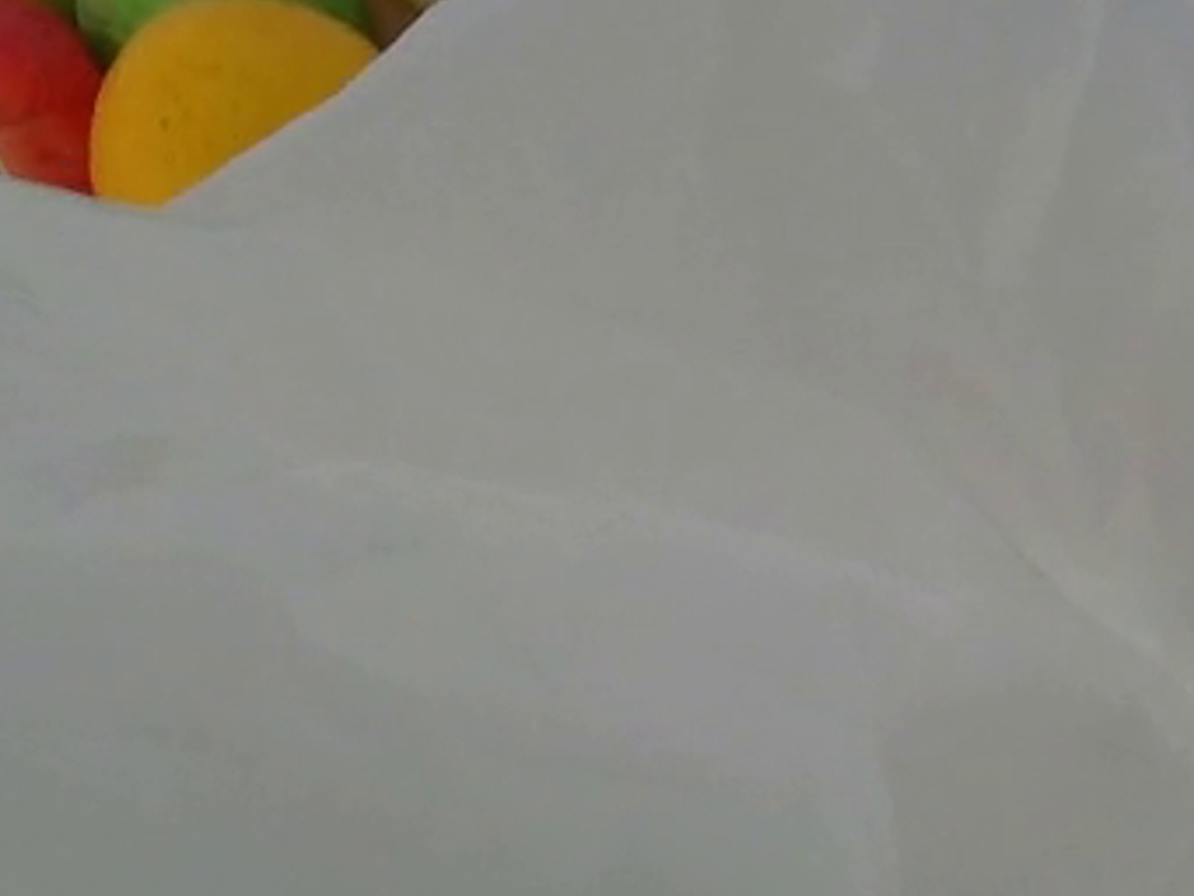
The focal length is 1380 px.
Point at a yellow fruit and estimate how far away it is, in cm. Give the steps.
Location: (222, 68)
Opposite edges: (93, 154), (314, 12)
Size in the image = sqrt((314 - 93)**2 + (154 - 12)**2) = 263 px
True size ~ 6.0 cm
Depth = focal length * true size / size in the image = 1380 * 6.0 / 263 = 31.5 cm
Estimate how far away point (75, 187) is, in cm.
33.7
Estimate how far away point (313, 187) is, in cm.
20.8
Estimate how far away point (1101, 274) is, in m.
0.23
